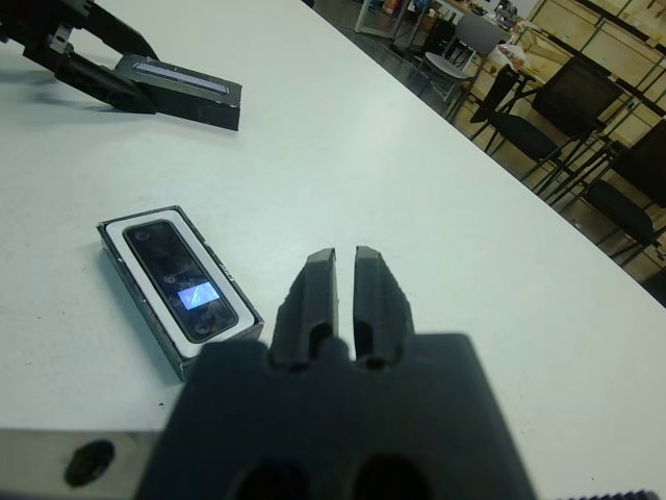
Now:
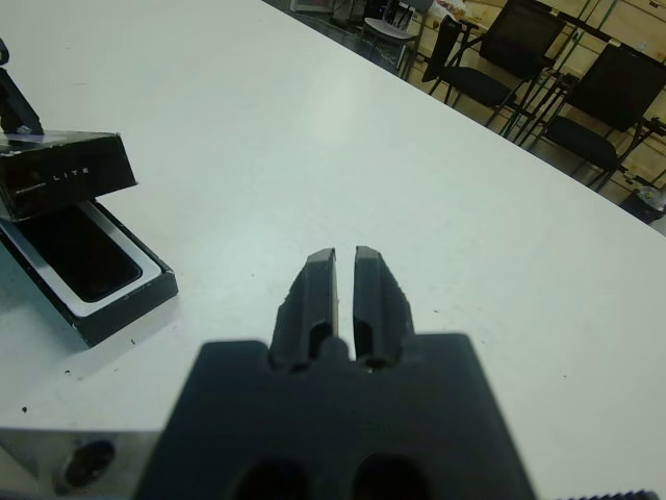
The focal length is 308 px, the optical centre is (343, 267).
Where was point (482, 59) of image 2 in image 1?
[533, 111]
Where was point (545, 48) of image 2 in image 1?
[599, 111]
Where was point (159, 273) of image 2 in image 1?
[252, 322]
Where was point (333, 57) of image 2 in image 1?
[403, 104]
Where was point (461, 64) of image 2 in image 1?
[512, 112]
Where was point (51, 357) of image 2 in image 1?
[147, 387]
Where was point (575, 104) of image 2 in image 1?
[620, 172]
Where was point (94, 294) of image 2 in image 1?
[197, 334]
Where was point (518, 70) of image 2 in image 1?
[568, 128]
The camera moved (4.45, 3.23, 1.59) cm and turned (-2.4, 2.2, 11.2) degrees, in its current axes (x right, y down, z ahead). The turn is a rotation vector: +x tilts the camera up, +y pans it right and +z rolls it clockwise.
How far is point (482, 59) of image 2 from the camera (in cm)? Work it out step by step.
Match in image 1: (533, 111)
Lens distortion: small
Corrected for the turn = (533, 111) rotated by (2.4, -2.2, -11.2) degrees = (487, 65)
Disparity in y = 65 − 59 = 6 px, too small to triangulate
Depth ≈ 232.0 cm
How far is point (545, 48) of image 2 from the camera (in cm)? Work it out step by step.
Match in image 1: (599, 111)
Lens distortion: small
Corrected for the turn = (599, 111) rotated by (2.4, -2.2, -11.2) degrees = (550, 53)
Disparity in x = 550 − 545 = 5 px, too small to triangulate
Depth ≈ 200.7 cm
